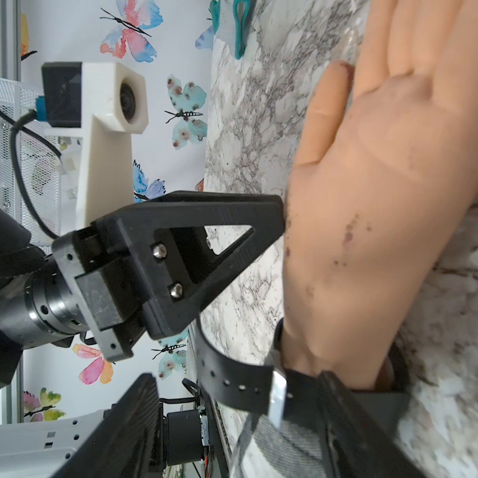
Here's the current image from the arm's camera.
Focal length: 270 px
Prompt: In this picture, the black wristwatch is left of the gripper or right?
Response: right

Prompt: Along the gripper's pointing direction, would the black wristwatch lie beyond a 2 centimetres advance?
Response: no

